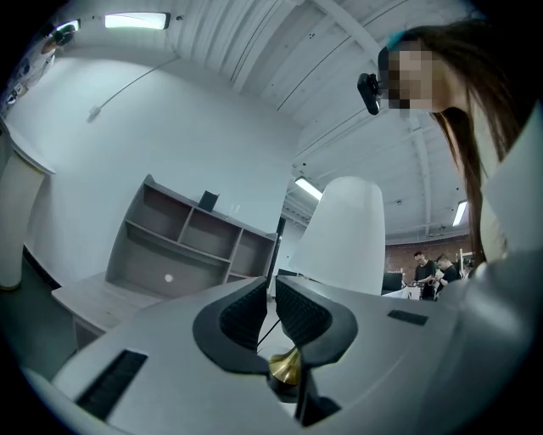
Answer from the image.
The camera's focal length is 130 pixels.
Q: Looking at this photo, is pixel [312, 165] farther from the camera than pixel [366, 139]? (Y/N)
A: Y.
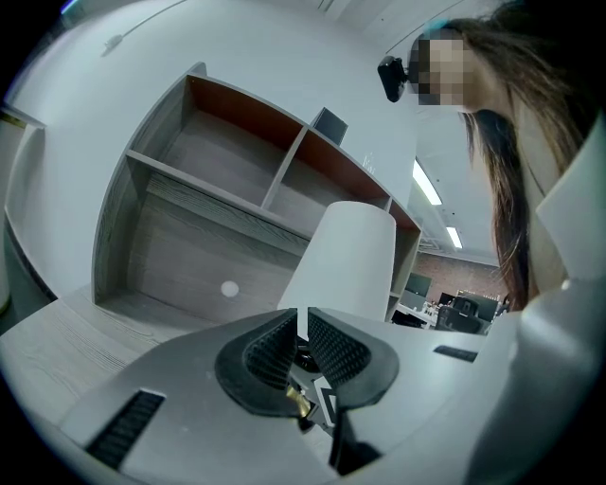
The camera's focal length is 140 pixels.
Q: Looking at this photo, is pixel [426, 207] farther from the camera than pixel [170, 254]? (Y/N)
A: Y.
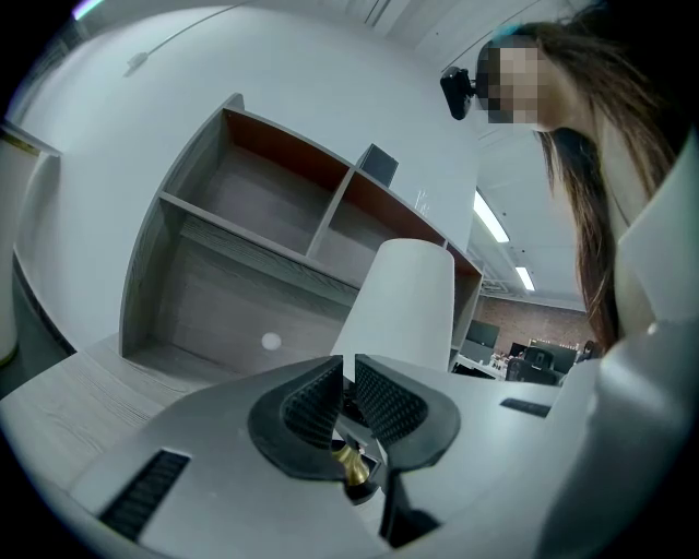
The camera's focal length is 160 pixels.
Q: Looking at this photo, is pixel [447, 162] farther from the camera than pixel [347, 222]? (Y/N)
A: Y.
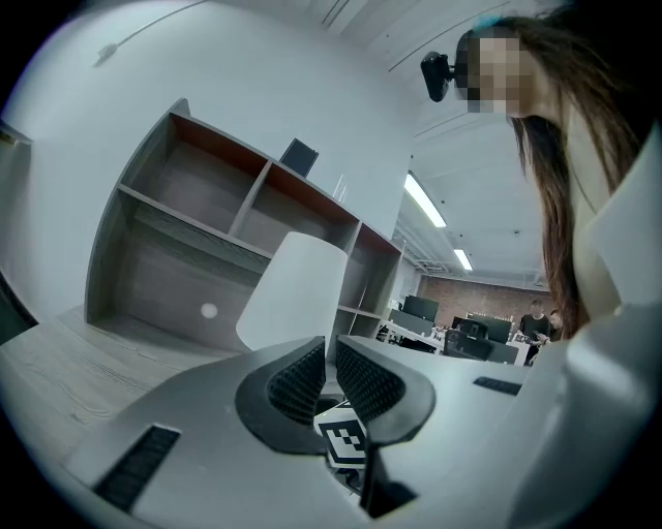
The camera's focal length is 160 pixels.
Q: Looking at this photo, is pixel [307, 162] farther from the camera than pixel [367, 297]? (Y/N)
A: N.
